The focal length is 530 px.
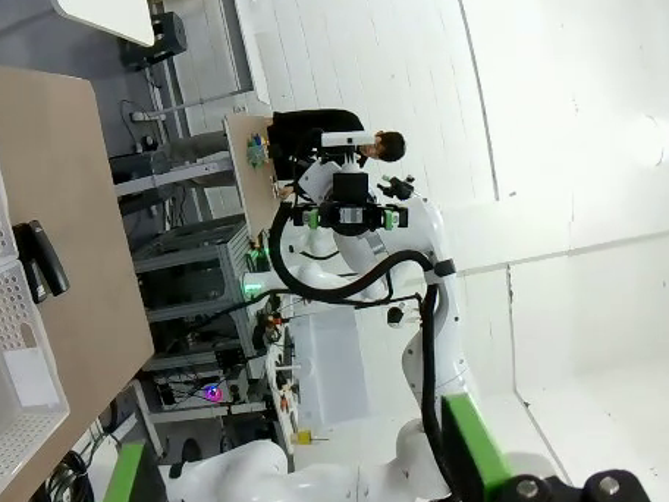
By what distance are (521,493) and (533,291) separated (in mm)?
4217

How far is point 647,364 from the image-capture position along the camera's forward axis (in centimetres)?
394.5

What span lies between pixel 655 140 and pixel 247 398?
113.03 inches

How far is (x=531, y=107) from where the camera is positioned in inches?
147.58

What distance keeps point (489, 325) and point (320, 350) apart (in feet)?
7.420

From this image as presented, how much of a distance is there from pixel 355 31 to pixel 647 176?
2553mm

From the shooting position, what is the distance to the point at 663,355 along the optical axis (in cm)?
397.7

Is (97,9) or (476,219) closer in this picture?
(97,9)

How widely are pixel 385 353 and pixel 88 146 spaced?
3.379 meters

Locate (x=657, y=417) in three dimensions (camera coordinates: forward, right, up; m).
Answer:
(3.251, 2.380, -1.159)

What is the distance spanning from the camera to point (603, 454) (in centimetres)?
310.6

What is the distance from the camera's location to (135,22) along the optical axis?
1.289 metres

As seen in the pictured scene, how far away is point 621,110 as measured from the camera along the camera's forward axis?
3680 millimetres

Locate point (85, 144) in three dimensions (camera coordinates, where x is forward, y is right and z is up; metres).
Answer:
(0.929, -0.470, 0.209)

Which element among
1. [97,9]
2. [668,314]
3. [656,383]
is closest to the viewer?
[97,9]

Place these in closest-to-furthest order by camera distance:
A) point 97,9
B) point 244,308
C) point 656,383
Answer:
point 97,9 < point 244,308 < point 656,383

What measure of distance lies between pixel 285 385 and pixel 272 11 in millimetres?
2727

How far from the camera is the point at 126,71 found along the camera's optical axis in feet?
10.737

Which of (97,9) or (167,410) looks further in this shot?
(167,410)

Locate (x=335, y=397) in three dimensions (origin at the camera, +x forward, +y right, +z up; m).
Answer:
(2.252, 0.009, -0.630)

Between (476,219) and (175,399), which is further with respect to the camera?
(476,219)

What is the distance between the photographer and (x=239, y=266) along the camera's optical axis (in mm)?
2586

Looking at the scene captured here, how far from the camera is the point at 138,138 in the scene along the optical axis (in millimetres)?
3299
